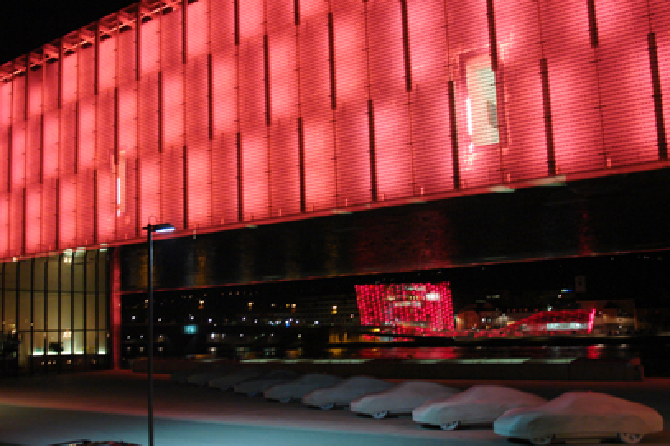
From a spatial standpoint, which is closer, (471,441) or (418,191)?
(471,441)

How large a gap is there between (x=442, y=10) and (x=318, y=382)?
15.6 meters

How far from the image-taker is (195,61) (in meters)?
23.9

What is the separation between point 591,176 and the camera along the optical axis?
17155 mm

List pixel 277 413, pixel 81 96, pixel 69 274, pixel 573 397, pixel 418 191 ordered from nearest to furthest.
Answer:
pixel 573 397 < pixel 418 191 < pixel 277 413 < pixel 81 96 < pixel 69 274

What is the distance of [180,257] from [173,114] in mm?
12009

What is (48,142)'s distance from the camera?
27.9 metres

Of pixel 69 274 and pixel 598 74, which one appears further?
pixel 69 274

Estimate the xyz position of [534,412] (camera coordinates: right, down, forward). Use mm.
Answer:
(5146, 4926, 15458)

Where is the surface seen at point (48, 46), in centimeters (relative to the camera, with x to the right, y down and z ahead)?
(-1397, -857, 2845)

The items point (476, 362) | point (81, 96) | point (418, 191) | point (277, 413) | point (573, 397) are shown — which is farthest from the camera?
point (476, 362)

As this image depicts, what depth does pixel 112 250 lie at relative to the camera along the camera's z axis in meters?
34.0

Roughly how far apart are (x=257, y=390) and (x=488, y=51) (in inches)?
739

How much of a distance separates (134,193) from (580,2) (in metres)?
17.6

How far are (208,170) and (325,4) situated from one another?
7415mm

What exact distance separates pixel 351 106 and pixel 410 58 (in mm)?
2410

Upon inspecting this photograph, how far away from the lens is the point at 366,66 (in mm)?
20228

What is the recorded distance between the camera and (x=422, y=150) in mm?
18987

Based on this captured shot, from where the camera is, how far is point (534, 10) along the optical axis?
59.0ft

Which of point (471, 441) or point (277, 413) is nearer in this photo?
point (471, 441)

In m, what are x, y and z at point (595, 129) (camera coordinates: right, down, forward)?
(7.09, -2.54, 16.97)

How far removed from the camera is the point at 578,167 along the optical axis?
56.1ft

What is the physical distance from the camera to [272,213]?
21.4 m
